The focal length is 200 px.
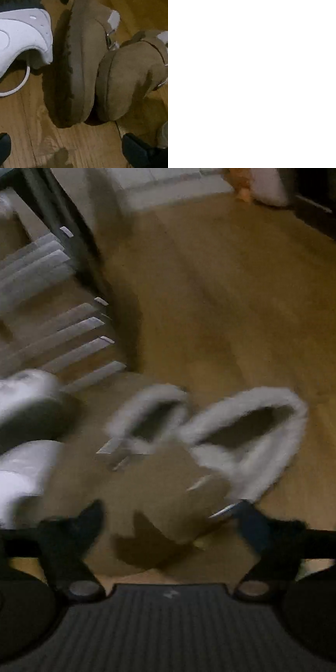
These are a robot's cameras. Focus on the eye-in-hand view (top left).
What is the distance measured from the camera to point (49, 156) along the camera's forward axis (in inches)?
10.07

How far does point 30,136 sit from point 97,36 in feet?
0.518

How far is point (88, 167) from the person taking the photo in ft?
0.890

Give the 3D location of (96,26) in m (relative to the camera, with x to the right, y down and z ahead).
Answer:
(0.018, -0.076, 0.267)

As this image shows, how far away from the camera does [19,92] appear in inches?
11.22

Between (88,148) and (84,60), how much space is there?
130mm

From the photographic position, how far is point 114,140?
31.3cm

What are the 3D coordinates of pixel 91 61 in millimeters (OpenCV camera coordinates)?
(9, -27, 247)

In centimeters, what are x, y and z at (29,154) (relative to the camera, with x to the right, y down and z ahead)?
(-7.0, 9.0, 24.6)

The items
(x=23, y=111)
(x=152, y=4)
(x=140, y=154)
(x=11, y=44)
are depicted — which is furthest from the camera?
(x=152, y=4)

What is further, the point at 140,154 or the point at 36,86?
the point at 36,86

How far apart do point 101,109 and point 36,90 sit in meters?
0.102

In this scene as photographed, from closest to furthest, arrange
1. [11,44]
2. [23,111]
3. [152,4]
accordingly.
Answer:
1. [11,44]
2. [23,111]
3. [152,4]

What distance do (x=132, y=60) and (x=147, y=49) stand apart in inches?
1.27

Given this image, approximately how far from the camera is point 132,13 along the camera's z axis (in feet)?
1.844

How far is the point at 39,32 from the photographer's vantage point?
0.832 feet

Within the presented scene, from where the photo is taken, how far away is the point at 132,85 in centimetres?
25.8

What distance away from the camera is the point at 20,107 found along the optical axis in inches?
10.79

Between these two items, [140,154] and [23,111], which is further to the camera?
[23,111]

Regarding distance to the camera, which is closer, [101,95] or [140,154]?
[140,154]

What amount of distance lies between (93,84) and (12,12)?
139 millimetres

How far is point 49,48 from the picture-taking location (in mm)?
267

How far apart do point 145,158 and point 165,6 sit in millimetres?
785
